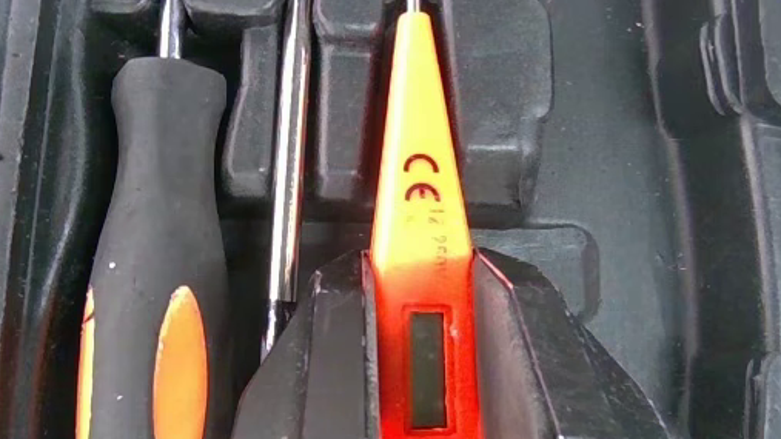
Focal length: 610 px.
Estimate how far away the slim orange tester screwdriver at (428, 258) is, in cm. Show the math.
Actual span: about 1.6 cm
Opposite edges: (368, 260), (473, 257)
Span in pixels = sqrt((473 - 368)^2 + (260 - 257)^2) = 105 px
Distance = focal length * actual span / span in pixels = 610 * 1.6 / 105 = 9.3 cm
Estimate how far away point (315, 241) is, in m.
0.116
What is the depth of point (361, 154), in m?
0.106
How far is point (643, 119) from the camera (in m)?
0.126
